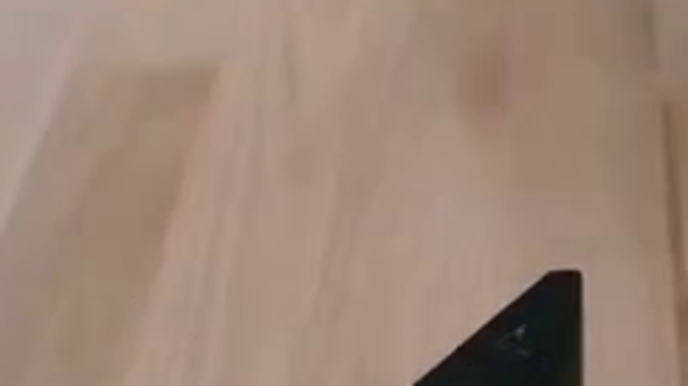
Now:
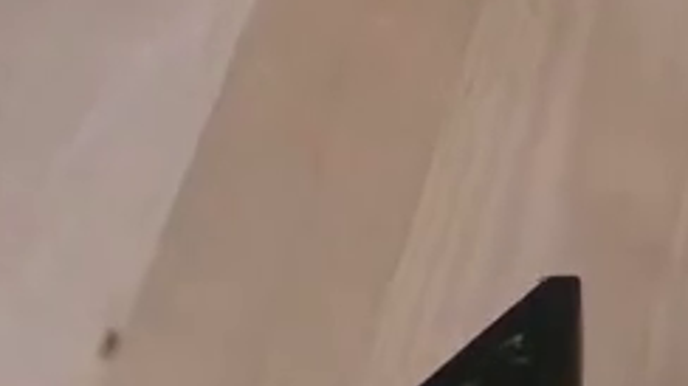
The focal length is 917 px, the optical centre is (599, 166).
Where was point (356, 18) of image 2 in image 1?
out of view
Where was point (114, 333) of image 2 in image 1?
out of view
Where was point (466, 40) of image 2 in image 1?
out of view
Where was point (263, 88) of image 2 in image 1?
out of view
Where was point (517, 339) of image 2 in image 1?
on the gripper
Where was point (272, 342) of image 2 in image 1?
out of view
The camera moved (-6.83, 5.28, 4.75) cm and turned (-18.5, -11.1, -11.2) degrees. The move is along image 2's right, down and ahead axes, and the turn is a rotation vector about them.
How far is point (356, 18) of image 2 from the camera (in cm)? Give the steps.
In image 1: out of view, so can't triangulate
Estimated depth ≈ 18.4 cm
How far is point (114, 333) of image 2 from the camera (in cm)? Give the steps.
In image 1: out of view, so can't triangulate
Estimated depth ≈ 16.9 cm
